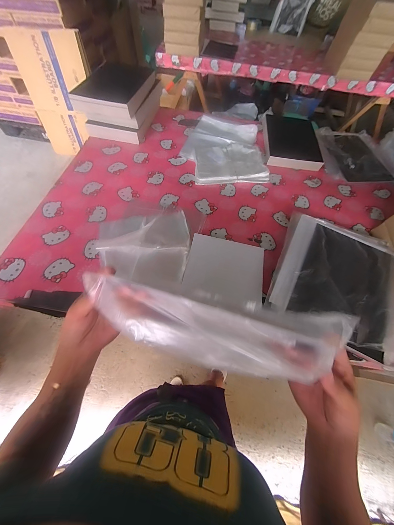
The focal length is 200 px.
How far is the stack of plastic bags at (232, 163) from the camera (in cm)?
93.5
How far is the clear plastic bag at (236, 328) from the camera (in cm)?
22.4
